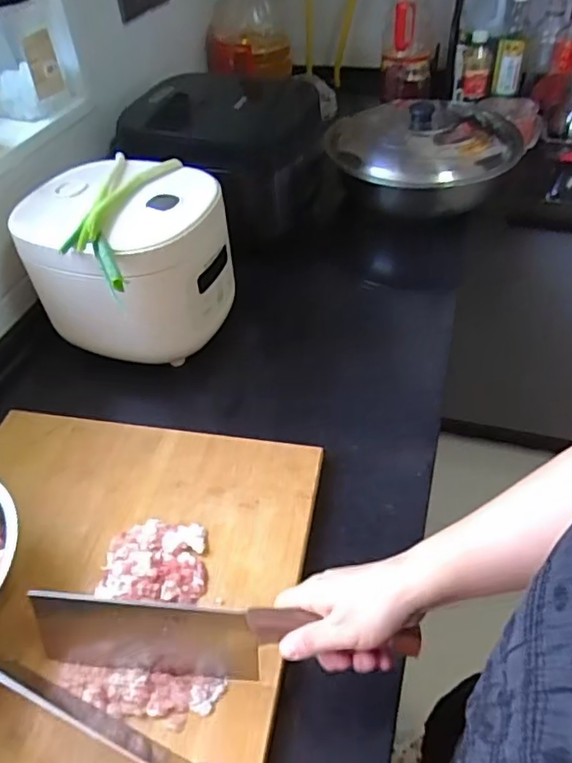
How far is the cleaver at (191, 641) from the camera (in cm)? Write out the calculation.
Endpoints: (26, 594), (318, 617)
Real size ≈ 23.4 cm
Size in pixels = √((318 − 26)² + (617 − 594)²) = 293 px
Focal length ≈ 570 px
Distance from the camera = focal length × real size ÷ size in pixels = 570 × 23.4 ÷ 293 = 45.5 cm
